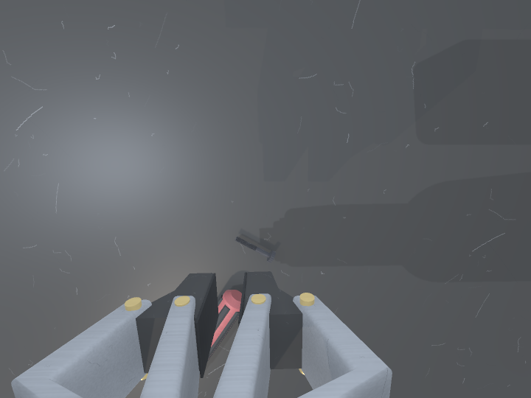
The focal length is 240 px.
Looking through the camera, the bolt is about 14.1 centimeters away.
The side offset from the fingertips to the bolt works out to 1.0 centimeters to the right.
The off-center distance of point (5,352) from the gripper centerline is 16.5 centimeters to the left.
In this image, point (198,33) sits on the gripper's left.
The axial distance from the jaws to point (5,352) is 5.4 centimeters.
